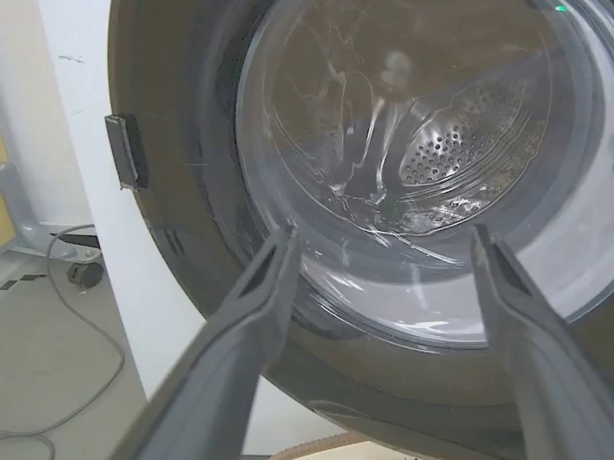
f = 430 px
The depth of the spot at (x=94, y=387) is 786 mm.
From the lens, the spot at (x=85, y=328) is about 919 mm away.
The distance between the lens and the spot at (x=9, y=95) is 978 mm.
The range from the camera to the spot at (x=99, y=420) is 728 mm.
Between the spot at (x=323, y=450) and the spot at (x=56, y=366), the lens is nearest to the spot at (x=323, y=450).
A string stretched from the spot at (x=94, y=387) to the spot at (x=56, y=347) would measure 148 mm.
